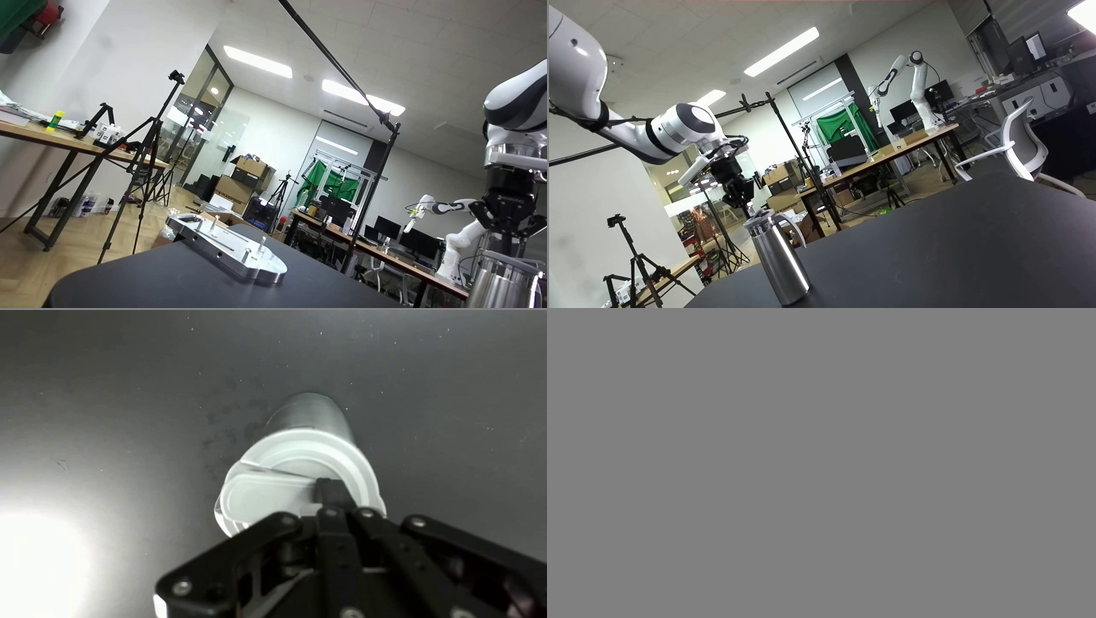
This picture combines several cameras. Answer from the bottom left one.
Please tell me whether pixel (x=255, y=437) or the round pale lid at (x=264, y=494) is farther from the camera. Pixel (x=255, y=437)
which is deeper pixel (x=490, y=534) or pixel (x=450, y=596) Pixel (x=490, y=534)
Tell me the distance between pixel (x=209, y=569) and the round pale lid at (x=264, y=494). About 88 mm
which one is more distant pixel (x=282, y=372) or pixel (x=209, y=569) Pixel (x=282, y=372)
For this image, determine the depth of pixel (x=453, y=331). About 356 mm
